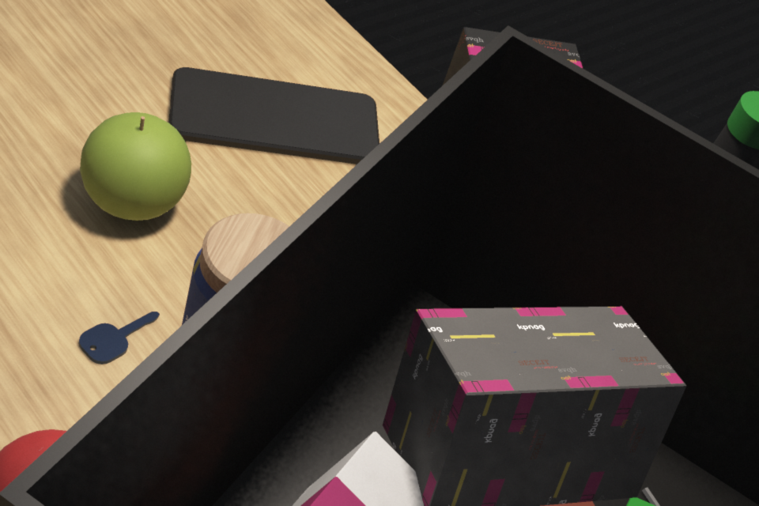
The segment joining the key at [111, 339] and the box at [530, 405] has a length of 29.9 centimetres.
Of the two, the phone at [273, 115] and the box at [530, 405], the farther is the phone.
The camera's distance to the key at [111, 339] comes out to 75.2 centimetres.
